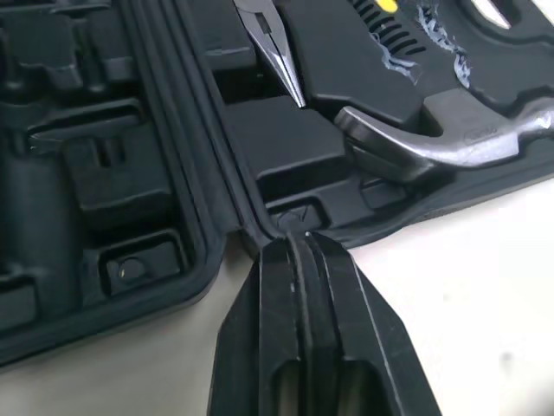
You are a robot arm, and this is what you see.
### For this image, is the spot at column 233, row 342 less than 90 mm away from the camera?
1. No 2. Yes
2

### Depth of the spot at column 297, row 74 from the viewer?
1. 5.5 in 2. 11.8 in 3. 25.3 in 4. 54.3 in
1

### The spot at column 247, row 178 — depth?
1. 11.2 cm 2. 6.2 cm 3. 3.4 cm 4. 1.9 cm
1

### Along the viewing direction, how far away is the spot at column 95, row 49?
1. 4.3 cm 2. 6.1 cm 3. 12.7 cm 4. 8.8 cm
3

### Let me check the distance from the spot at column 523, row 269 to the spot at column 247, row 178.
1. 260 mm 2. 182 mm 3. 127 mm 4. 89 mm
3

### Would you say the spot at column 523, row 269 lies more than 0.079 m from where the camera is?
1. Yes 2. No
1

